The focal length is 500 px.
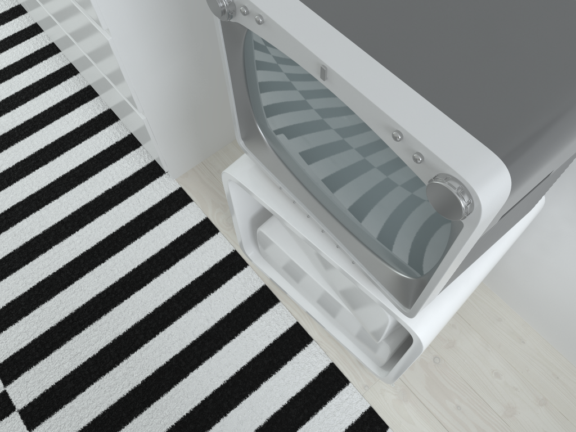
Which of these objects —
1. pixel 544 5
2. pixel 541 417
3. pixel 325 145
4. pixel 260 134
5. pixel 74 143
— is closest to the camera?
pixel 544 5

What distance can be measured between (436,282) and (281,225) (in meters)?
0.52

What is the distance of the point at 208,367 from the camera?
118 cm

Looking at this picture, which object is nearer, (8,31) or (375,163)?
(375,163)

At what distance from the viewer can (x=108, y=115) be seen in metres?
1.55

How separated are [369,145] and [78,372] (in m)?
0.97

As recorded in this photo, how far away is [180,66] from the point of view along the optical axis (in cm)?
114

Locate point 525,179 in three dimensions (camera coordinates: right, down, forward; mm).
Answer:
(217, -33, 456)

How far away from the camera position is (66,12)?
3.73 feet

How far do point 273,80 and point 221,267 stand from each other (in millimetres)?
746

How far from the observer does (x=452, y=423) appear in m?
1.12

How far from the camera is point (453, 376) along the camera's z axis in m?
1.16

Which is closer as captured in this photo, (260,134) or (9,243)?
(260,134)

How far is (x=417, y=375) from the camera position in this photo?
1.17m

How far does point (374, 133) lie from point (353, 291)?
402 mm

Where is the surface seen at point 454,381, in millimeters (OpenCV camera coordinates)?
(386, 383, 1158)

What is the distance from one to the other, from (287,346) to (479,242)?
2.39ft

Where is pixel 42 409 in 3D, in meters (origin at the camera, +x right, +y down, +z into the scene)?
(-0.56, 0.45, 1.15)

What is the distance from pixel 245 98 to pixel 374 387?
2.45 feet

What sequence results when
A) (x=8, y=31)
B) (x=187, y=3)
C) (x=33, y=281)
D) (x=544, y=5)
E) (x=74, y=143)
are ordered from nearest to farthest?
(x=544, y=5)
(x=187, y=3)
(x=33, y=281)
(x=74, y=143)
(x=8, y=31)

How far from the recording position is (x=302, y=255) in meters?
1.03

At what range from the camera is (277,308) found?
125 cm

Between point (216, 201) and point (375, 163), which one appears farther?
point (216, 201)
